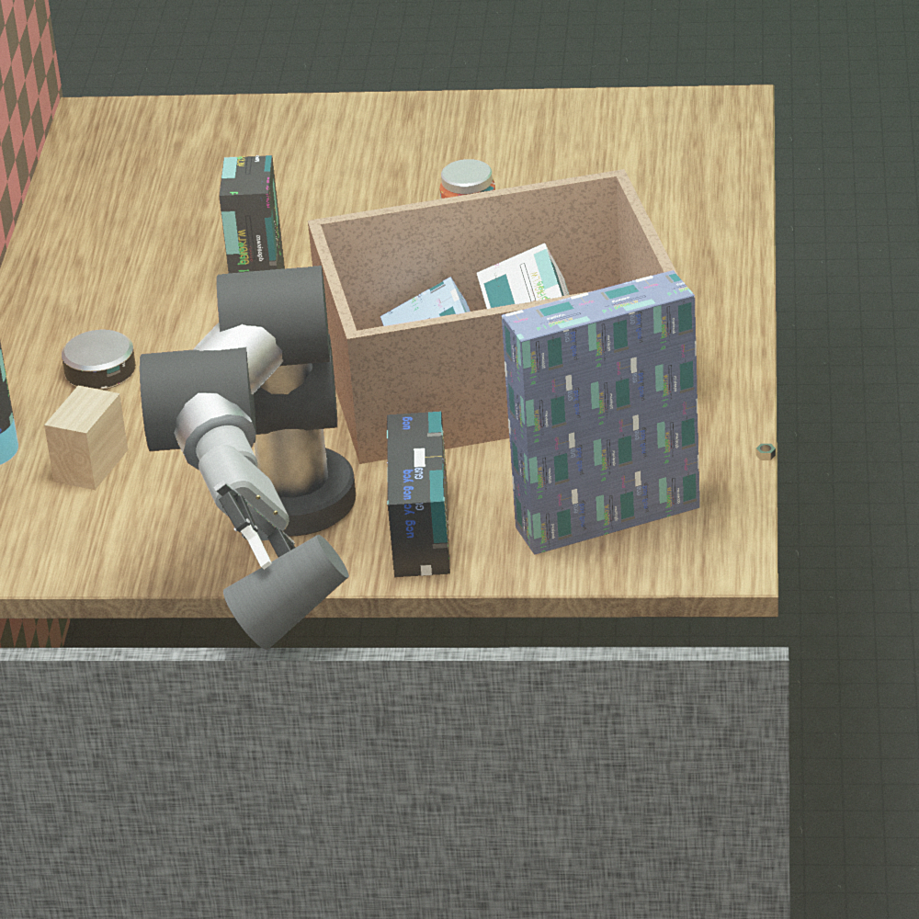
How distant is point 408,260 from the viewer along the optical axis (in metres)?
3.802

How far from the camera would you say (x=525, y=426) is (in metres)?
3.395

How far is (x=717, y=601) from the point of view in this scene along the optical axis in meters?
3.417

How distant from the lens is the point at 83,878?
337.7 centimetres

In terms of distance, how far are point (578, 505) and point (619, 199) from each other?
0.484 m

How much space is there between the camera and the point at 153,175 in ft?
13.783

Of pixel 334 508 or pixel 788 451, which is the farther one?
pixel 788 451

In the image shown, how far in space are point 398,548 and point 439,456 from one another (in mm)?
112

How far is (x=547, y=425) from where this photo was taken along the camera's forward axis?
340.0 centimetres

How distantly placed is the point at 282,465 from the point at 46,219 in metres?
0.762

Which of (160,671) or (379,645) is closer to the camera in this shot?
(160,671)

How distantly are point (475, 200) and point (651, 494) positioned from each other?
474 millimetres

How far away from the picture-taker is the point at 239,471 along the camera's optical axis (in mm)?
3225

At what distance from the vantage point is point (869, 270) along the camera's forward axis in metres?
5.017

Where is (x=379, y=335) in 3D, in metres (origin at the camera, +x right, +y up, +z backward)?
(-0.089, 0.136, -3.556)

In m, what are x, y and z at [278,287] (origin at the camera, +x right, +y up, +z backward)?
(-0.189, 0.180, -3.374)

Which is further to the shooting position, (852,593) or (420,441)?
(852,593)
